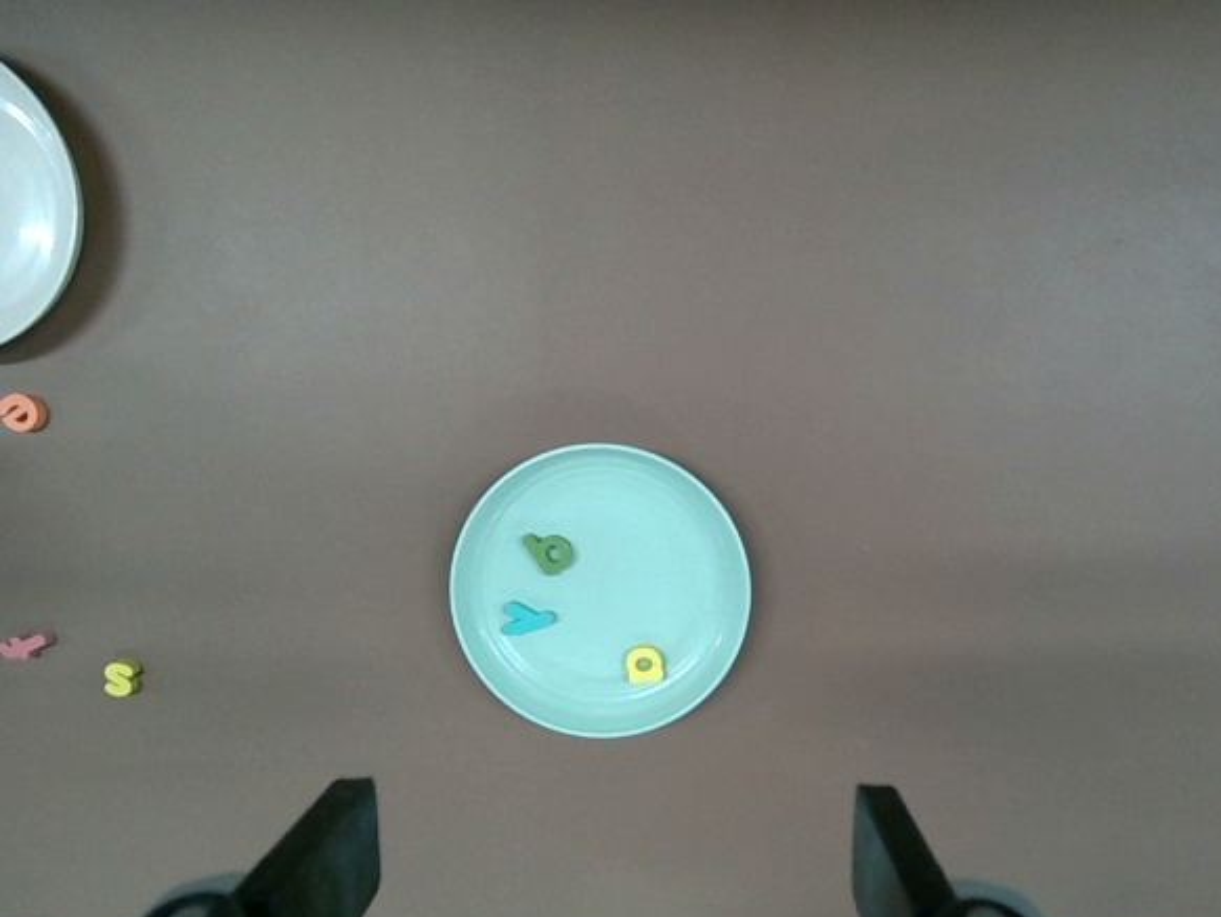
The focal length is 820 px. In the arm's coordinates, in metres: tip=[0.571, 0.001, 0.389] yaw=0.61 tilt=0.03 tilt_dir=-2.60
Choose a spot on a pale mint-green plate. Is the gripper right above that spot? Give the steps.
Pale mint-green plate: pixel (659, 571)
Going straight down, the gripper lands at: (671, 530)
Offset right in the image: about -0.009 m
Offset up in the image: about -0.029 m
Image right, in the arm's axes = (cos(yaw), sin(yaw)) = (cos(0.61), sin(0.61)) = (0.820, 0.573)
Image up, in the arm's axes = (-sin(yaw), cos(yaw)) = (-0.573, 0.820)
Move = offset right * image right + offset up * image up = -0.009 * (0.820, 0.573) + (-0.029) * (-0.573, 0.820) = (0.009, -0.029) m
Target = tip + move = (0.571, 0.001) + (0.009, -0.029) = (0.580, -0.028) m
Distance to move = sqrt(0.009^2 + (-0.029)^2) = 0.030 m
Lined up (within 0.02 m)? 0.030 >= 0.02, so no
